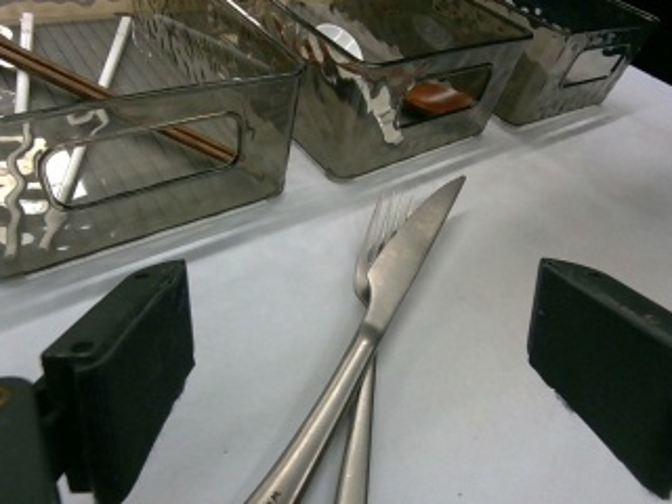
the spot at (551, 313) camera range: 0.088 meters
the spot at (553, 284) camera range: 0.087 meters
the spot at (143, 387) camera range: 0.073 meters
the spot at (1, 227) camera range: 0.173 meters
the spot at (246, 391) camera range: 0.180 meters
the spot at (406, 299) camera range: 0.229 meters
